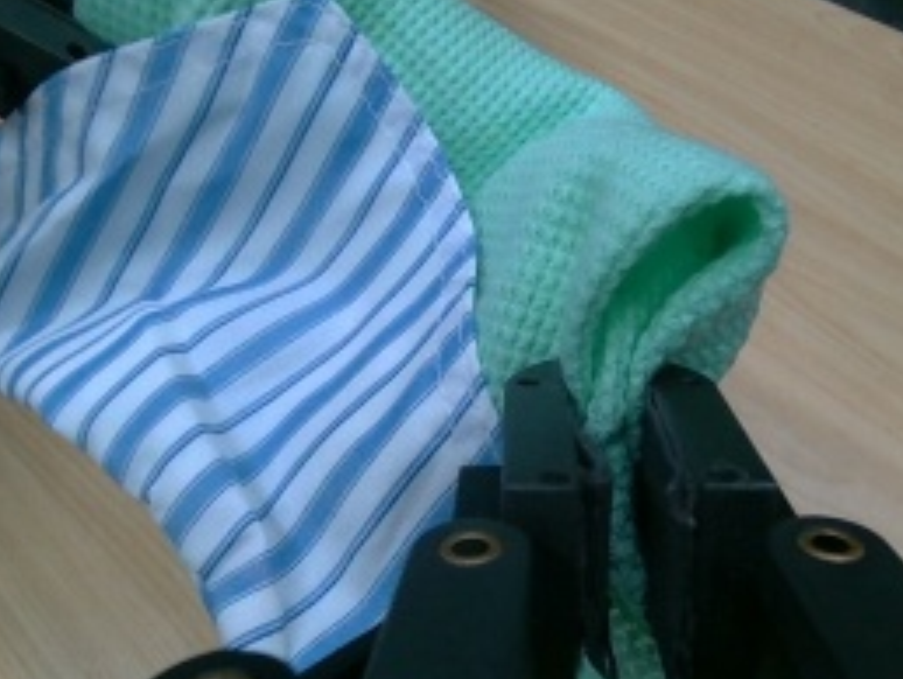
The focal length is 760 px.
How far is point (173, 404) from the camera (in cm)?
10.3
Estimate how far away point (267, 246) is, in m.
0.12
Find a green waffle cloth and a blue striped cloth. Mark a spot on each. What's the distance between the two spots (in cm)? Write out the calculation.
Green waffle cloth: at (628, 222), depth ≈ 9.4 cm
Blue striped cloth: at (211, 306), depth ≈ 12.2 cm
Difference across the image ≈ 6.4 cm
Depth difference = 12.2 - 9.4 = 2.8 cm
Total distance = sqrt(difference across the image^2 + depth difference^2) = sqrt(6.4^2 + 2.8^2) = 7.0 cm
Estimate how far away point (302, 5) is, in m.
0.11
